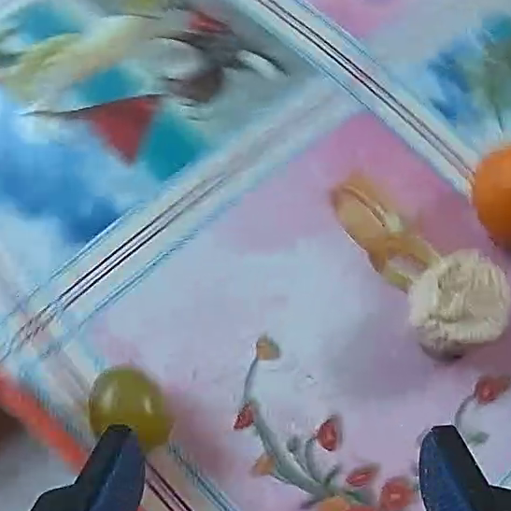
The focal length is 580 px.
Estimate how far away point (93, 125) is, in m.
0.200
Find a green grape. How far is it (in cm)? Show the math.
Position in the image: (124, 394)
Opposite edges: (90, 393), (172, 420)
Span in the image = √((172 - 90)² + (420 - 393)²) = 86 px
Physical span ≈ 2.4 cm
Depth = focal length × physical span / span in the image = 580 × 2.4 / 86 = 16.2 cm
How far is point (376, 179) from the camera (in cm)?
19.8
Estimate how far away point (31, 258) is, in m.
0.181
